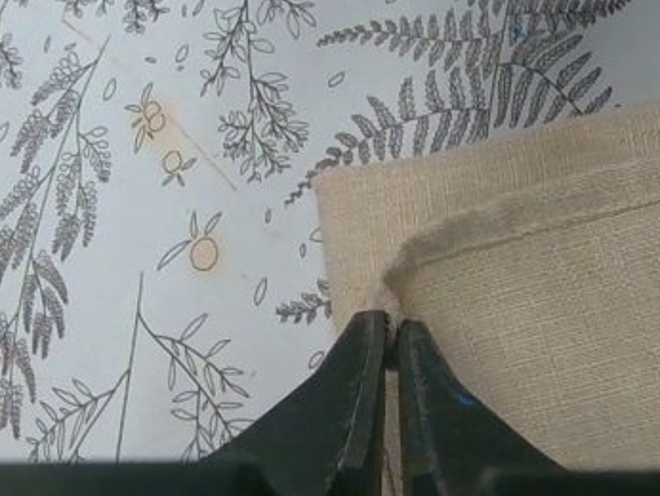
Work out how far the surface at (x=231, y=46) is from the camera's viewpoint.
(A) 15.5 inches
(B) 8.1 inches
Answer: (B) 8.1 inches
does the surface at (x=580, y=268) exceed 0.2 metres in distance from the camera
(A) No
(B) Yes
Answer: (A) No
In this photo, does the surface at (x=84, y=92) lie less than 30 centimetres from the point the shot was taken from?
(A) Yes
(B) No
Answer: (A) Yes
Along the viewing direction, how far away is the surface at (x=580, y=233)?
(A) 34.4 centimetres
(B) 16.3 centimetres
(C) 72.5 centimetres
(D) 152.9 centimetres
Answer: (B) 16.3 centimetres
